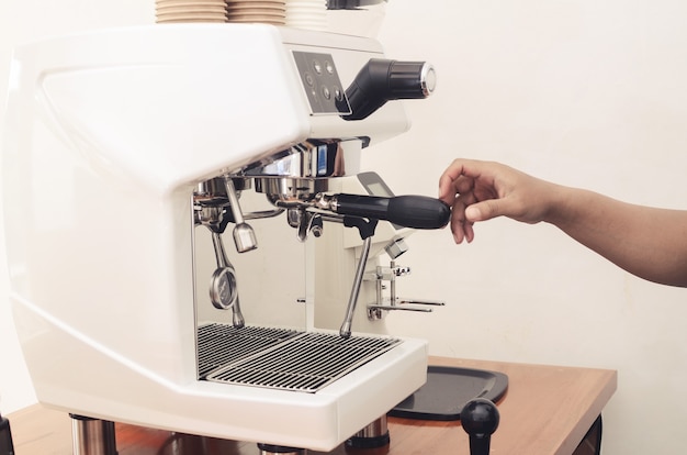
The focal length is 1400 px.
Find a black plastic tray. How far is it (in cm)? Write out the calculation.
Pixel: (450, 392)
Opposite edges: (389, 412), (507, 376)
Size in pixels = √((507 − 389)² + (412 − 376)²) = 123 px
Physical size ≈ 17.4 cm
Depth = focal length × physical size / size in pixels = 1400 × 17.4 / 123 = 198.0 cm
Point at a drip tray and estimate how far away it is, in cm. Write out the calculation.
Pixel: (282, 357)
Opposite edges: (199, 355), (396, 344)
Size in pixels = √((396 − 199)² + (355 − 344)²) = 197 px
Physical size ≈ 23.6 cm
Depth = focal length × physical size / size in pixels = 1400 × 23.6 / 197 = 167.7 cm
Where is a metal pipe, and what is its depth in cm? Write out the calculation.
Pixel: (356, 290)
Opposite edges: (344, 337), (369, 237)
Size in pixels = √((369 − 344)² + (337 − 237)²) = 103 px
Physical size ≈ 12.9 cm
Depth = focal length × physical size / size in pixels = 1400 × 12.9 / 103 = 175.3 cm
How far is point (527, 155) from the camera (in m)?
2.291
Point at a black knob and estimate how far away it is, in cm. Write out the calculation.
Pixel: (387, 85)
Opposite edges: (347, 98), (434, 69)
Size in pixels = √((434 − 347)² + (98 − 69)²) = 92 px
Physical size ≈ 10.0 cm
Depth = focal length × physical size / size in pixels = 1400 × 10.0 / 92 = 152.2 cm
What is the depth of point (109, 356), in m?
1.579
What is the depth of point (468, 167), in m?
1.749
